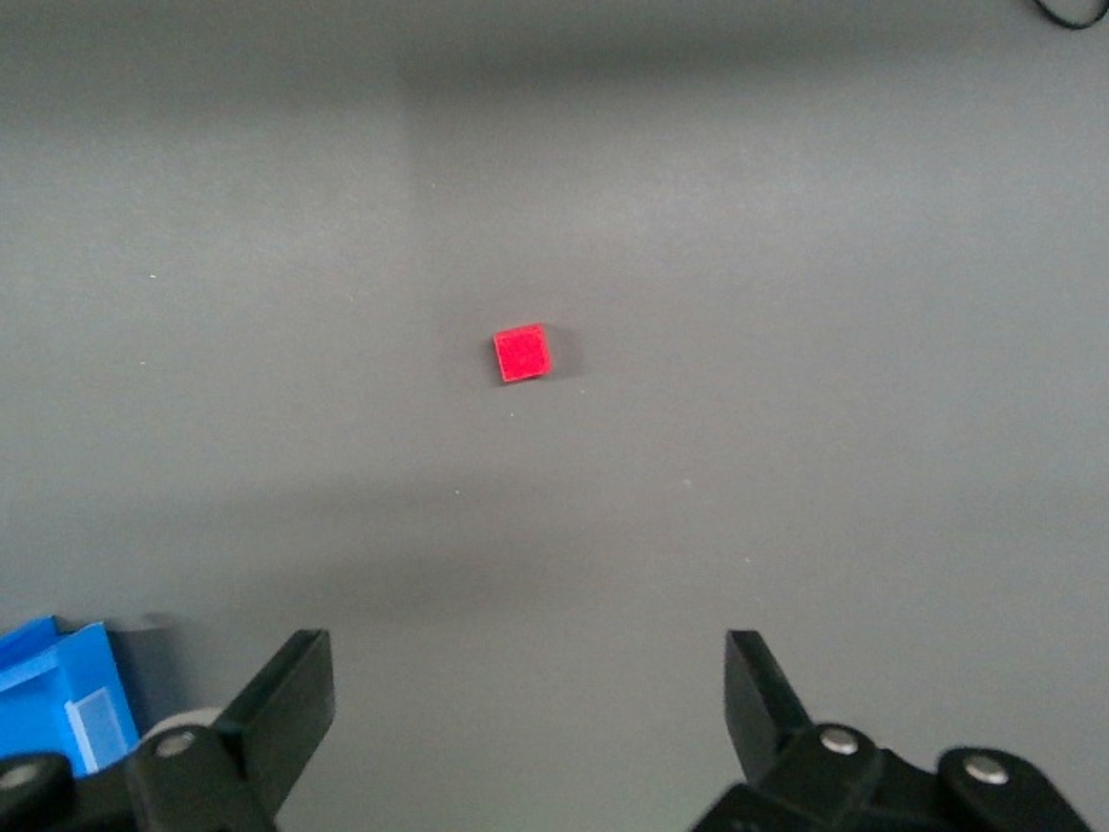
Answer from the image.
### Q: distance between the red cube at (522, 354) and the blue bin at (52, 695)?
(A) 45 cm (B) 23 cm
A

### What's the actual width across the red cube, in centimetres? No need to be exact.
4 cm

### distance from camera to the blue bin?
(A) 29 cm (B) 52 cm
B

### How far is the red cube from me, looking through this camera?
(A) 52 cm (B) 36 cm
A

